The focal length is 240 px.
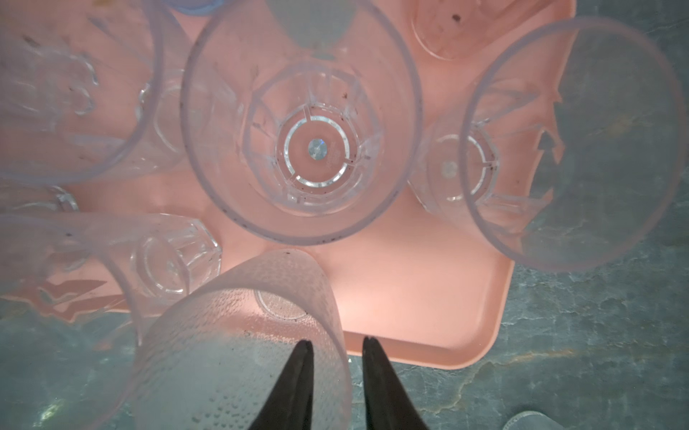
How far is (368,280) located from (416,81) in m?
0.133

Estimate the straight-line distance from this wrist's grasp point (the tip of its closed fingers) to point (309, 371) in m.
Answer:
0.016

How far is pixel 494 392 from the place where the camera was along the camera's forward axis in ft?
0.646

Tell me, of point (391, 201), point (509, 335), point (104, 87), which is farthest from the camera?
point (509, 335)

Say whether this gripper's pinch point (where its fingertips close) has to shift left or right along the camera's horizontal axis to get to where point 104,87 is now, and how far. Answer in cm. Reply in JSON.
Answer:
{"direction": "left", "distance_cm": 15.6}

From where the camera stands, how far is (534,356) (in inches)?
7.66

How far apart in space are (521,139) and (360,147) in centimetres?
11.5

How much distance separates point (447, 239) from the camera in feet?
0.590

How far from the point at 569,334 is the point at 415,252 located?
143 millimetres

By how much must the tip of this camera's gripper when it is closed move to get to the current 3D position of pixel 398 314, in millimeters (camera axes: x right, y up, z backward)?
(48, -22, -91)

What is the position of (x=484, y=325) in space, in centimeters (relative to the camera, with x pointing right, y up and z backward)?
(11.2, -8.0, -18.3)

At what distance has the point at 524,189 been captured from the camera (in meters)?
0.172

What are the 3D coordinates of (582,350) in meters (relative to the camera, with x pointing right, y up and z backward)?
(0.199, -0.104, -0.195)

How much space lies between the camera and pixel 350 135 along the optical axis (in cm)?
17.1

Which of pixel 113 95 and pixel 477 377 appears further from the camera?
pixel 477 377

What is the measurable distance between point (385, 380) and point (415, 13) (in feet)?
0.659

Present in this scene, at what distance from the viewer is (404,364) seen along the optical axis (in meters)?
0.193

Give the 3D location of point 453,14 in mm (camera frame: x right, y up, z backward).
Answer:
(60, 96, -124)

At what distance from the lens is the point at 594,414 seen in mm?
200

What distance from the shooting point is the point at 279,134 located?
17.0 centimetres

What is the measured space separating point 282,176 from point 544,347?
24.3cm

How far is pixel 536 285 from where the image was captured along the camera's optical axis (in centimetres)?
18.9

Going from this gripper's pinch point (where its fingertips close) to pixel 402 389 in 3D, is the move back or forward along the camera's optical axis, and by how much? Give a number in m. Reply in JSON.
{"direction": "back", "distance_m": 0.027}

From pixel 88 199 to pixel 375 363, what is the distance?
218mm

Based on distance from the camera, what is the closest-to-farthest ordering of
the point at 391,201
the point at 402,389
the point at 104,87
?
the point at 402,389, the point at 391,201, the point at 104,87

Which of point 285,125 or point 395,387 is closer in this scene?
point 395,387

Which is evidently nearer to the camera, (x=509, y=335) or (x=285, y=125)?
(x=285, y=125)
